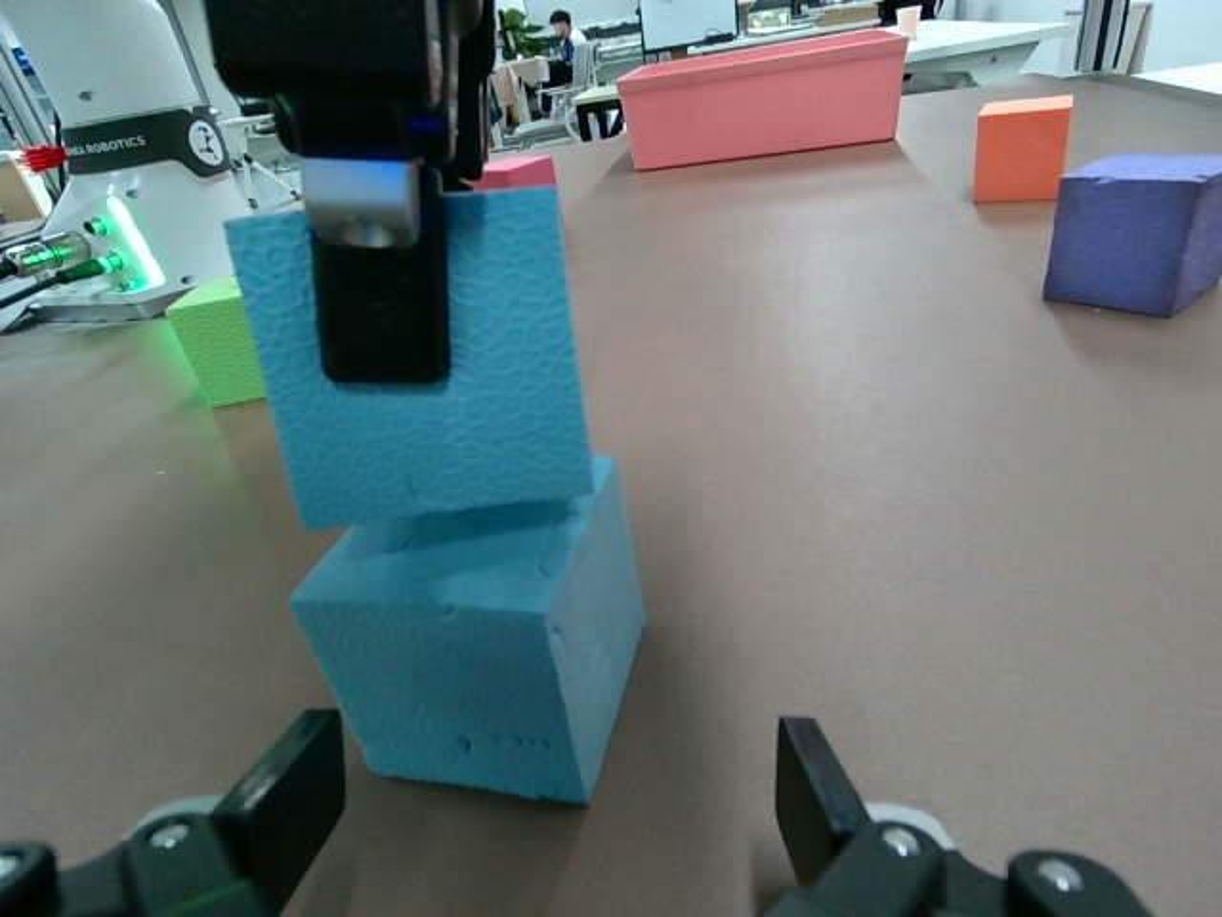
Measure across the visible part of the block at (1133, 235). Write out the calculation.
True size ≈ 7.4 cm
Opposite edges: (1133, 155), (1133, 310)
Apparent size = 310 − 155 = 155 px
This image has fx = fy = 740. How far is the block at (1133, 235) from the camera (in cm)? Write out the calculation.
Depth = focal length × true size ÷ apparent size = 740 × 7.4 ÷ 155 = 35.3 cm
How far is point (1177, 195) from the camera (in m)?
0.321
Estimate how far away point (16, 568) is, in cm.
30.5
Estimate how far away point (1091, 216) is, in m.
0.348
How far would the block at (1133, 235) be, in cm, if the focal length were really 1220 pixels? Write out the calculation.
Depth = focal length × true size ÷ apparent size = 1220 × 7.4 ÷ 155 = 58.2 cm
